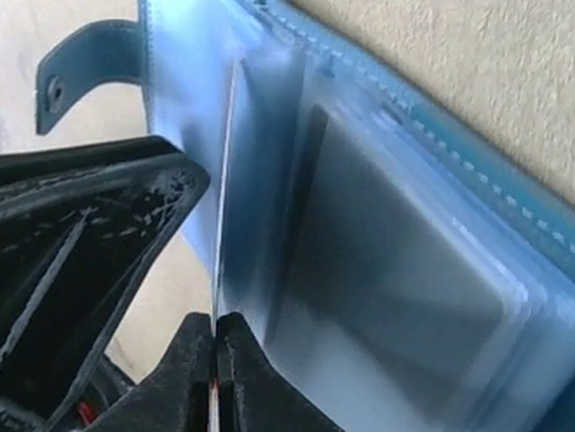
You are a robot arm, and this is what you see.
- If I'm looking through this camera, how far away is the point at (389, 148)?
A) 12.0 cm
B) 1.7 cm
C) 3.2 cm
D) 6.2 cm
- A
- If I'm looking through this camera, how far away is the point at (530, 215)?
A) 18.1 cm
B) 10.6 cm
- B
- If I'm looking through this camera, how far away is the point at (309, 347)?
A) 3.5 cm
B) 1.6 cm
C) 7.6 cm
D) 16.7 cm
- D
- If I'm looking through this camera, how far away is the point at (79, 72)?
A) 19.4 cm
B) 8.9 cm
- A
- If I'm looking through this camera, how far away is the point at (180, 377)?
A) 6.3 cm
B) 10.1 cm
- B
